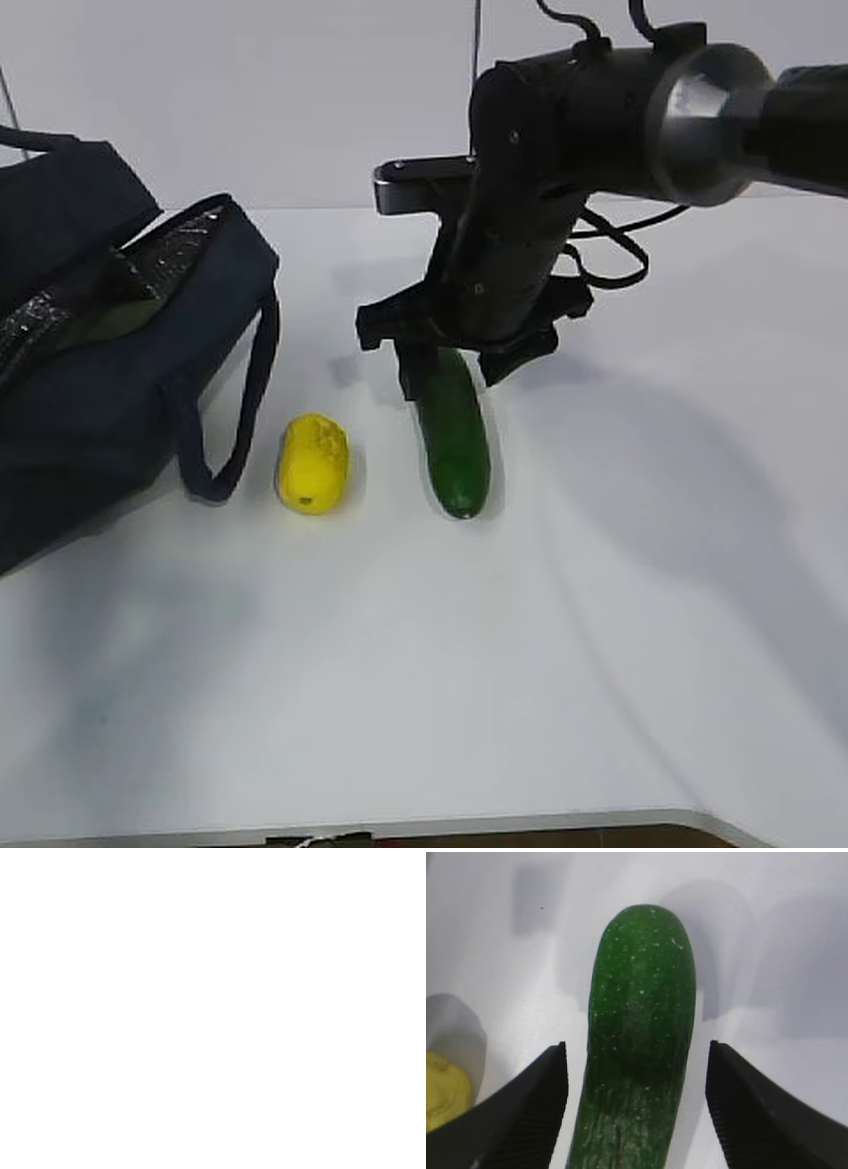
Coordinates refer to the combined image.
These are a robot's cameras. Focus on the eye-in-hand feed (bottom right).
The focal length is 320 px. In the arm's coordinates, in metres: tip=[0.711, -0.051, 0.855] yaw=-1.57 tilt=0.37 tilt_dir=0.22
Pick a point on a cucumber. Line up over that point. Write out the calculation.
Cucumber: at (640, 1043)
Spot straight below the gripper: (635, 1066)
Gap right in the image ≈ 0.002 m
Gap up in the image ≈ 0.009 m
Image right, in the arm's axes = (cos(yaw), sin(yaw)) = (cos(-1.57), sin(-1.57)) = (0.001, -1.000)
Image up, in the arm's axes = (-sin(yaw), cos(yaw)) = (1.000, 0.001)
Move = gap right × image right + gap up × image up = 0.002 × (0.001, -1.000) + 0.009 × (1.000, 0.001) = (0.009, -0.002) m
New position = tip + move = (0.711, -0.051) + (0.009, -0.002) = (0.720, -0.053) m
Length of the move = √(0.009² + (-0.002)²) = 0.009 m
Lined up before the move (within 0.02 m)? 0.009 < 0.02, so yes
